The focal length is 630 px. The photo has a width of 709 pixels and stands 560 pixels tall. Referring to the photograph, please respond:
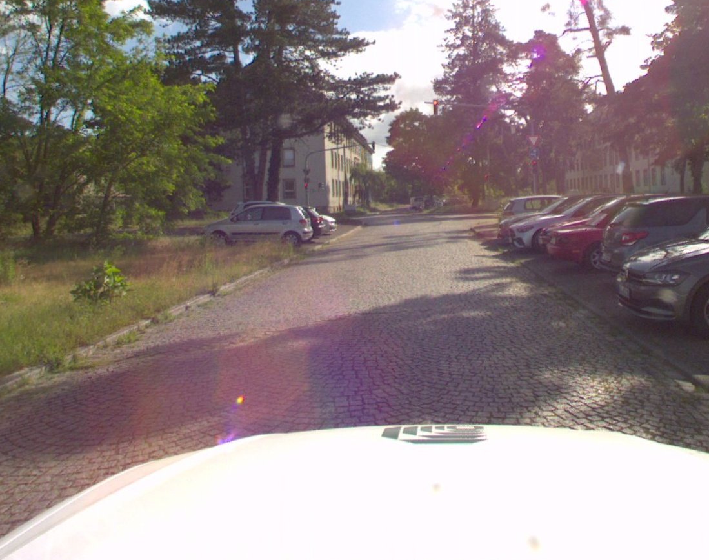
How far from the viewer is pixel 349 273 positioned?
1312 centimetres

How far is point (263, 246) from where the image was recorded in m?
19.0

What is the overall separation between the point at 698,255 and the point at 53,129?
1839cm

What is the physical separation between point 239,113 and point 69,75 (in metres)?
19.5

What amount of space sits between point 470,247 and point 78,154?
11.6 meters

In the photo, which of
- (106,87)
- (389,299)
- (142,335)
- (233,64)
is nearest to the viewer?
(142,335)

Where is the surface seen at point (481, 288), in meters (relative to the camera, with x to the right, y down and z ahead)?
(2.17, 0.13, 10.39)

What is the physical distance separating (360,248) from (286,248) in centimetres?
257

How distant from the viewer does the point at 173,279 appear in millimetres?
11645

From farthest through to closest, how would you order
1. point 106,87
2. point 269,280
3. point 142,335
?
point 106,87 → point 269,280 → point 142,335

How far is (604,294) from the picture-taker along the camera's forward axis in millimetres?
9419

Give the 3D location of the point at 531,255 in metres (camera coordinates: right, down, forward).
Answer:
(4.58, -0.60, 15.67)

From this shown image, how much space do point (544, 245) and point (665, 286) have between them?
8617mm

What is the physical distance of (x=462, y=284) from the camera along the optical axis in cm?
1095

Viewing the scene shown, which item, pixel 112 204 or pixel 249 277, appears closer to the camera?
pixel 249 277

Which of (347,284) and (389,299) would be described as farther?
(347,284)

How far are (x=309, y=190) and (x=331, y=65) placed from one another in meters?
27.9

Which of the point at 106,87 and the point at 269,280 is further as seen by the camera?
the point at 106,87

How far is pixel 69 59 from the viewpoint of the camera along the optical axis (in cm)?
1911

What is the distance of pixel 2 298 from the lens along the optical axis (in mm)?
10437

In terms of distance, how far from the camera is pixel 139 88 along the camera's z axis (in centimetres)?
1991

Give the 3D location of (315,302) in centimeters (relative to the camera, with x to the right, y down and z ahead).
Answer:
(-54, 30, 982)

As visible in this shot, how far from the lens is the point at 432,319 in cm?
792
